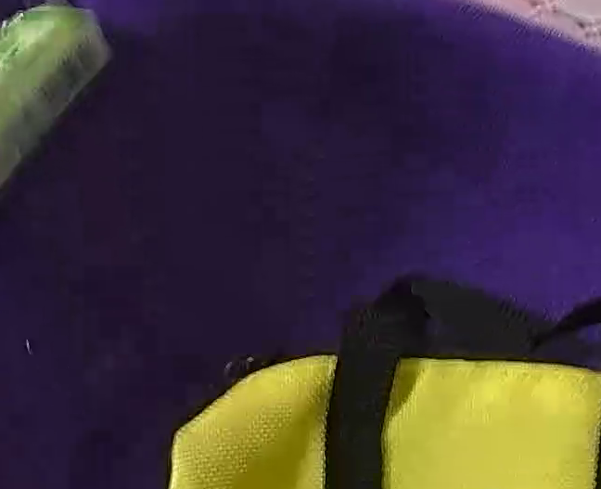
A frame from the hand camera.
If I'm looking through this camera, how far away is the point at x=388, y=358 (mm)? Approximately 90 mm.
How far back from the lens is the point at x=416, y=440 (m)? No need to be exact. Approximately 0.08 m.
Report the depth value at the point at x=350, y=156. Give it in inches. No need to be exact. Approximately 6 in.
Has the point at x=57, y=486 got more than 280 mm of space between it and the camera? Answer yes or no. No.
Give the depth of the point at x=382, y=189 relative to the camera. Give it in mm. Approximately 140 mm.
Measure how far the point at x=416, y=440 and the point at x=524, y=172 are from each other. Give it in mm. Approximately 73 mm.
